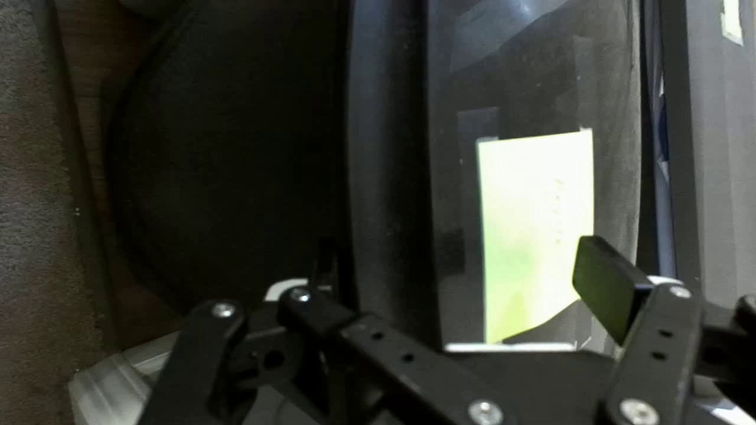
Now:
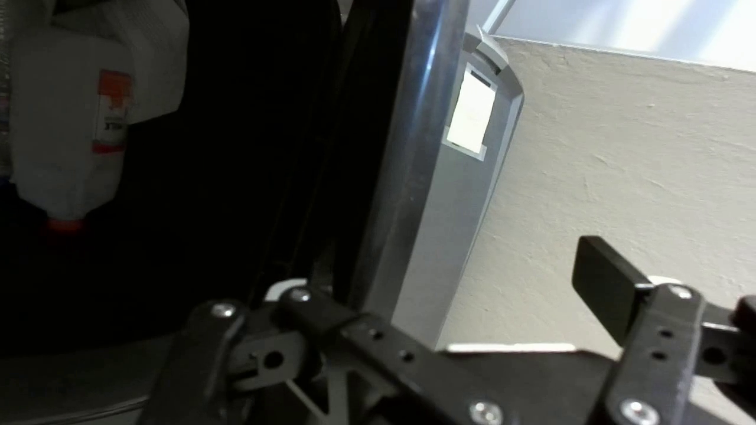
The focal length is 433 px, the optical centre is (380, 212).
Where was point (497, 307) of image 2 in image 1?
out of view
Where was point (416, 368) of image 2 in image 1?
on the gripper
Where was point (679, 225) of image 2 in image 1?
out of view
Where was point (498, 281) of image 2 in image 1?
out of view
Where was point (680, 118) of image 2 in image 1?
out of view
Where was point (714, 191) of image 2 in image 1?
out of view
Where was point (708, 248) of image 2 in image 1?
out of view
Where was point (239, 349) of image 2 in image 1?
on the gripper
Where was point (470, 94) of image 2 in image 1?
out of view
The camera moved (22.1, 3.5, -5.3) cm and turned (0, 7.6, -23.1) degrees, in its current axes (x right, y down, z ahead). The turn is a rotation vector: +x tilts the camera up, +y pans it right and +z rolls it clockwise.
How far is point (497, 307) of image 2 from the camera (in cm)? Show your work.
In image 1: out of view, so can't triangulate
Depth by eye: about 63.3 cm
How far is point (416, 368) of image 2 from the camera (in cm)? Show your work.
In image 1: it moves with the camera, so can't triangulate
Depth by eye: about 8.2 cm
